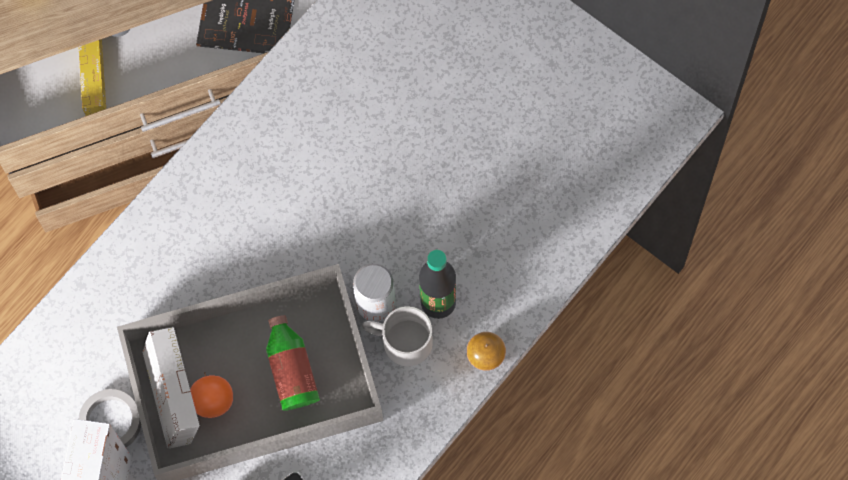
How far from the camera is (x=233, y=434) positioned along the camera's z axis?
3.425 meters

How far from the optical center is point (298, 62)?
3.642 m

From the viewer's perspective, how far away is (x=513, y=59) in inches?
143.19

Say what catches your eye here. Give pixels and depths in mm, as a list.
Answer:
- box (170, 388): 3347 mm

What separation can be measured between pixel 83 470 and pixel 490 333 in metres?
0.706

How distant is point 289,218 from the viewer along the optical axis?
3.549 m

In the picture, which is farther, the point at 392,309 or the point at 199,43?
the point at 199,43

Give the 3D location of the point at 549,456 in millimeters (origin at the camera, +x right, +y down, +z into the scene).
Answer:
(261, 450, 4315)

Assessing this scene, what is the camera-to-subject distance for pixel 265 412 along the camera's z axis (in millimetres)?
3436

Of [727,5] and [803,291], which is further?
[803,291]

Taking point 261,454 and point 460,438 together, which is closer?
point 261,454

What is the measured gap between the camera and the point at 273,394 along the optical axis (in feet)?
11.304

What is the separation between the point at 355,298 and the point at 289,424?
235 millimetres

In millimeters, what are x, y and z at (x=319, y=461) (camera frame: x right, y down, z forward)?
(-172, 364, 3410)

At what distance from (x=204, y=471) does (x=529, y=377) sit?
1.135m

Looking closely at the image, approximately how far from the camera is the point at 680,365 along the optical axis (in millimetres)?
4374

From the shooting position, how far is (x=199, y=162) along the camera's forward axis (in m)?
3.585

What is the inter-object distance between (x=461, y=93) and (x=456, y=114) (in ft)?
0.133
